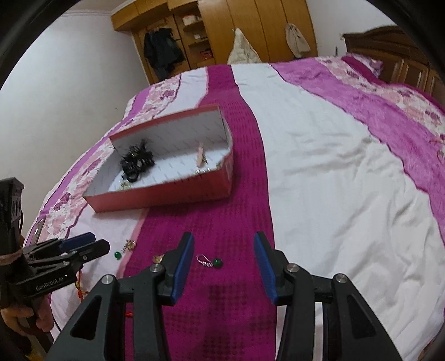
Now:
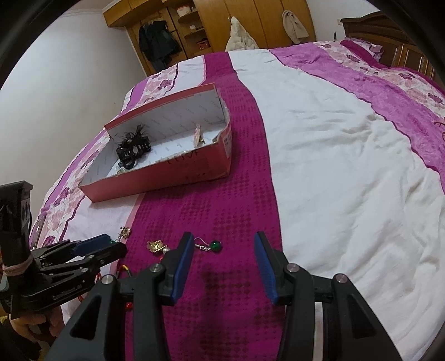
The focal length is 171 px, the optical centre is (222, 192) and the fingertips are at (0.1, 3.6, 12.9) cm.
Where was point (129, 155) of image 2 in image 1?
[133, 169]
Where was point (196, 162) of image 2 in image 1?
[200, 183]
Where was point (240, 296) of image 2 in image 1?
[238, 307]
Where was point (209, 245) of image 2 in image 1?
[211, 261]
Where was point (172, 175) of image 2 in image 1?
[176, 194]
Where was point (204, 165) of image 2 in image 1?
[207, 187]
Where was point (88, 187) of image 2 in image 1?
[93, 198]
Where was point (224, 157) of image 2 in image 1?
[225, 180]
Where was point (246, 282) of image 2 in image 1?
[243, 295]
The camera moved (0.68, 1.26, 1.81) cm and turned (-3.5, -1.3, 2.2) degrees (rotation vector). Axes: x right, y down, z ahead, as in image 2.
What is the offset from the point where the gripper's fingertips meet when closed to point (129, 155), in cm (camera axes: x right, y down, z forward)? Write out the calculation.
Match in image 1: (133, 169)
Lens distortion: too large to triangulate
Depth ≈ 28.4 cm
Right of the camera ≈ -17.7 cm
Down from the camera ≈ -7.1 cm
Offset = (right, down, depth) - fingertips = (-17.7, -7.1, 28.4) - (0.1, 3.6, 12.9) = (-17.8, -10.7, 15.5) cm
Between the fingers? no
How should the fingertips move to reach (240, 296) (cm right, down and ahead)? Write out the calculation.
Match in image 1: (238, 307)
Lens distortion: too large to triangulate
Depth ≈ 11.4 cm
Right of the camera ≈ 1.4 cm
Down from the camera ≈ 8.0 cm
Offset = (right, down, depth) - fingertips = (1.4, 8.0, 11.4) - (0.1, 3.6, 12.9) = (1.3, 4.4, -1.5) cm
Between the fingers? no
